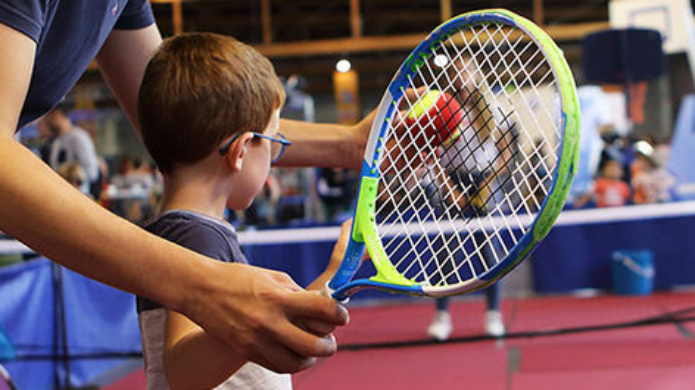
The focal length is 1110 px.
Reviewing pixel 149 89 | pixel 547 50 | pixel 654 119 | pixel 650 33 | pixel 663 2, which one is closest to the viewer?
pixel 547 50

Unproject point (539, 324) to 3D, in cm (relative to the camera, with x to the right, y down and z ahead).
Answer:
(145, 98, 828)

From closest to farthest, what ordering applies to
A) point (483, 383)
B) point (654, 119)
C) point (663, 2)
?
1. point (483, 383)
2. point (663, 2)
3. point (654, 119)

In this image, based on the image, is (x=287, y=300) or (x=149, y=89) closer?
(x=287, y=300)

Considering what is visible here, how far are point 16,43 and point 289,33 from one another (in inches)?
973

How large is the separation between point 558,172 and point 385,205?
34 centimetres

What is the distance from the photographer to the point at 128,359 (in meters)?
7.48

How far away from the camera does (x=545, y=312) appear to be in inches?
360

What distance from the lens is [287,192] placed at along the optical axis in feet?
49.0

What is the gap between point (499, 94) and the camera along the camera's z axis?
1852 mm

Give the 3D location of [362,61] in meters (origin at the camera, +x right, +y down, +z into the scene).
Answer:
(0.38, -3.13, 26.05)

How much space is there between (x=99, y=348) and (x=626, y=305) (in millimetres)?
4640

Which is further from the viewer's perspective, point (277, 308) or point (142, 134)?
point (142, 134)

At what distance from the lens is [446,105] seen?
1738 mm

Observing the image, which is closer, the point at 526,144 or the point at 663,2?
the point at 526,144

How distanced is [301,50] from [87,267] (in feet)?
72.2

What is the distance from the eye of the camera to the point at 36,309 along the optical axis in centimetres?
613

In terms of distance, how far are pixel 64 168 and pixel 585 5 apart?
16217mm

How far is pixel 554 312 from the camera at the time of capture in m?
9.11

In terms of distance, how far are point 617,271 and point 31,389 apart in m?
5.90

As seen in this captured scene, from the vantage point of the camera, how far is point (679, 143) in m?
10.8

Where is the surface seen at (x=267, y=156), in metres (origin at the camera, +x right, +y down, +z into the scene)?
(-0.12, -0.06, 1.75)

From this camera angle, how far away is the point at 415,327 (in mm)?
8595
